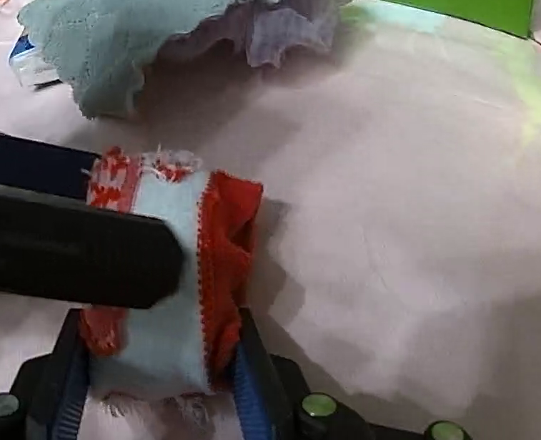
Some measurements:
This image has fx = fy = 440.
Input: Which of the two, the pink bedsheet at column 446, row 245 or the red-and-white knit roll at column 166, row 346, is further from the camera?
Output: the pink bedsheet
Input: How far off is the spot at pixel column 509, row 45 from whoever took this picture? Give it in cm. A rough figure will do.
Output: 19 cm
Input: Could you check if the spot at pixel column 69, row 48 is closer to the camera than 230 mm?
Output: yes
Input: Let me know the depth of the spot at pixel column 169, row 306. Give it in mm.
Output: 95 mm
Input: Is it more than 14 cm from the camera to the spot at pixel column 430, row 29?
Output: yes
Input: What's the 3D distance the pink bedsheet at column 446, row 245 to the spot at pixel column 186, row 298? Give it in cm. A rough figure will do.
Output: 8 cm
